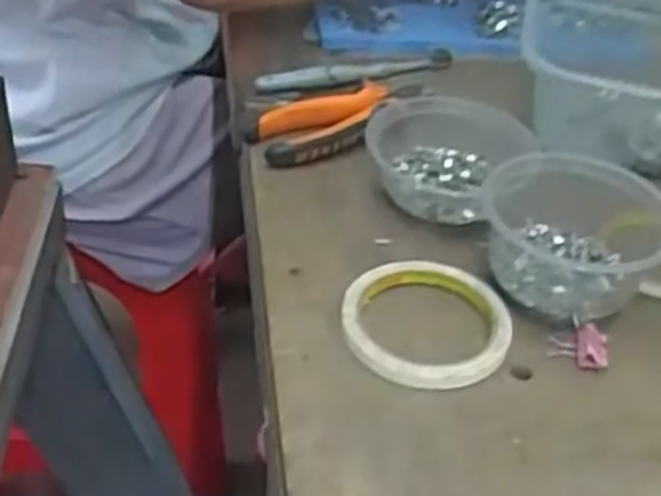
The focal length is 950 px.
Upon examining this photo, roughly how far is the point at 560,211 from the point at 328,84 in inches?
8.96

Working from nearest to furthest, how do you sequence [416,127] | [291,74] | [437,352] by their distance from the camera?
1. [437,352]
2. [416,127]
3. [291,74]

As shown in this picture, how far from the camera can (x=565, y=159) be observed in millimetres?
601

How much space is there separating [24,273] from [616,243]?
38.6 centimetres

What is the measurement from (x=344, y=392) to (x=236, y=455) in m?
0.846

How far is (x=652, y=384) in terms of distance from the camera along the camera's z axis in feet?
1.727

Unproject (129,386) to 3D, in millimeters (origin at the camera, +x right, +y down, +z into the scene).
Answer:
(-180, 124, 849)

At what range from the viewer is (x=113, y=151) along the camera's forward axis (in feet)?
2.955

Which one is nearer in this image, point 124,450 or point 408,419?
point 408,419

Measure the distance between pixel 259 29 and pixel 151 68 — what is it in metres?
0.157

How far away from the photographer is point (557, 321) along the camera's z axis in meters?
0.551

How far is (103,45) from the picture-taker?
88.8 cm

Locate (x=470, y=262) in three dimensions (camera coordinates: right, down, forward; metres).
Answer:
(0.090, 0.009, 0.601)

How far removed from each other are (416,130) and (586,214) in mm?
130

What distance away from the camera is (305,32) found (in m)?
0.812

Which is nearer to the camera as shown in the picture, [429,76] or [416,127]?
[416,127]

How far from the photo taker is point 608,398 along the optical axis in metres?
0.516

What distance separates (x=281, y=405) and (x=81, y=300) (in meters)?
0.320

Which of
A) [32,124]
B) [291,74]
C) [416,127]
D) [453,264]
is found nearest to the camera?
[453,264]

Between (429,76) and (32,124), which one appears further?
(32,124)

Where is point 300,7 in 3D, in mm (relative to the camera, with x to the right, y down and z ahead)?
(-24, -198, 796)

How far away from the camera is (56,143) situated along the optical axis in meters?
0.885

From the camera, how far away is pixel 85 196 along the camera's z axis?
914 mm
